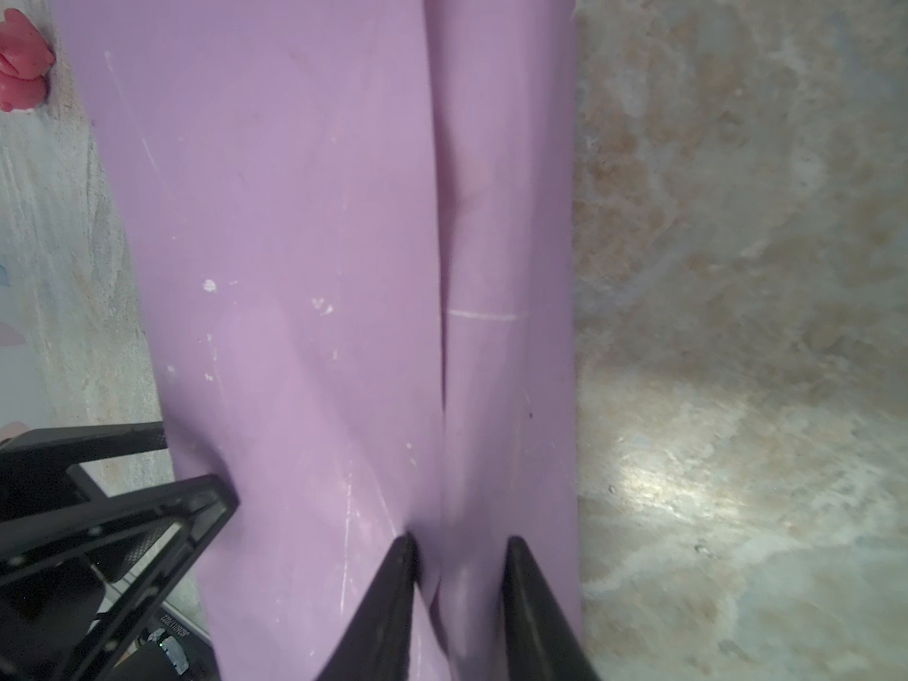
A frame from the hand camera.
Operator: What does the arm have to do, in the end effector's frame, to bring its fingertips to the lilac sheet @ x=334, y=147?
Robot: It's 1.0 inches to the left, 3.4 inches up and 1.0 inches forward in the gripper's frame.
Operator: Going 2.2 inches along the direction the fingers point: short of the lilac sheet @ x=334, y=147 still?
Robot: No
